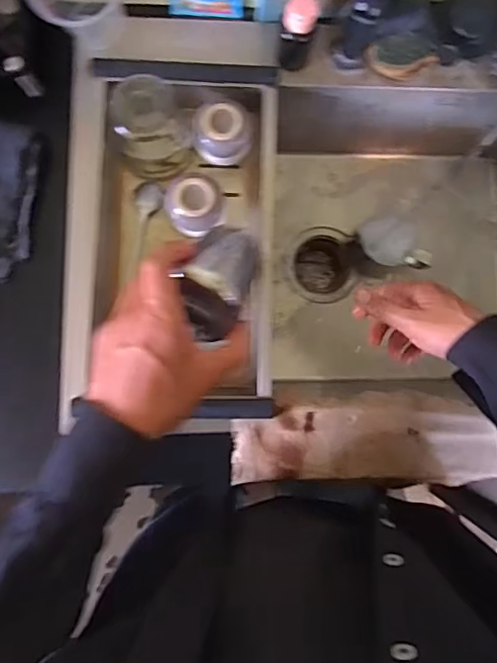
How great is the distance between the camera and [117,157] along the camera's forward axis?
0.627 meters

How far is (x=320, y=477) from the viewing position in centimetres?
59.1

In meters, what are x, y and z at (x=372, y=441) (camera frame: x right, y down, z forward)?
(0.129, 0.113, 0.588)

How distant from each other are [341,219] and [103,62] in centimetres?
39.7

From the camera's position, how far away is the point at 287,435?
1.922 feet

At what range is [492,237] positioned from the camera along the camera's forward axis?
0.774m

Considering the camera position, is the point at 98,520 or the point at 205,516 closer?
the point at 98,520

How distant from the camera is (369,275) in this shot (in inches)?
30.81

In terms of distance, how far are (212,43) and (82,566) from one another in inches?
20.55

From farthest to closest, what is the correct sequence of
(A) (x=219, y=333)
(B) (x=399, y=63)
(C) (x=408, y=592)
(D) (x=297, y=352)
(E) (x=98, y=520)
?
(D) (x=297, y=352)
(B) (x=399, y=63)
(A) (x=219, y=333)
(E) (x=98, y=520)
(C) (x=408, y=592)

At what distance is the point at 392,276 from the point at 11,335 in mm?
502

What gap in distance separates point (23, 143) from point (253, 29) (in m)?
0.277

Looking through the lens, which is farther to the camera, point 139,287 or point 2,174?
point 2,174

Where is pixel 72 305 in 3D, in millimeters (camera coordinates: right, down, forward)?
(-182, -29, 596)

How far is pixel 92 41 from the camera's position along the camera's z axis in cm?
58.6

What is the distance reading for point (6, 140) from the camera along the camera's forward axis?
57.2 cm

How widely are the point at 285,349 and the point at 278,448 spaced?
0.833ft

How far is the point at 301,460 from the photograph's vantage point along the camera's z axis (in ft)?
1.922

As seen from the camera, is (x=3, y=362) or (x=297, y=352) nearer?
(x=3, y=362)

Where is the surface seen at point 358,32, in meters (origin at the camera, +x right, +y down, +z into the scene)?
(0.110, -0.300, 0.525)

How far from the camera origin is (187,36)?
59.3 cm

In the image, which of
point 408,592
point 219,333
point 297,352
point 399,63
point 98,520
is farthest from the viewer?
point 297,352

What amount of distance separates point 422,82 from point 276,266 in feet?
1.041
